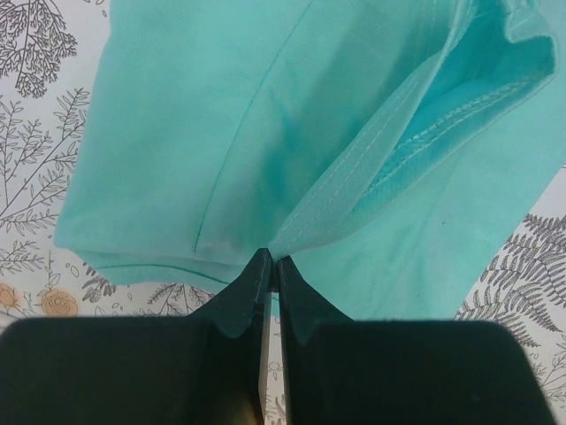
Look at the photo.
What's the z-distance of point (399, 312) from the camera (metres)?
0.232 metres
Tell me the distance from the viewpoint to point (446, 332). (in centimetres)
3.3 centimetres
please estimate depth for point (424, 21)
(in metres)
0.171 metres
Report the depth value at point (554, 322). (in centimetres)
24.2 centimetres
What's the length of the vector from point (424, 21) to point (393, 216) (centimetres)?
10.3 centimetres
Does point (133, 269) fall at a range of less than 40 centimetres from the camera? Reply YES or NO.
YES
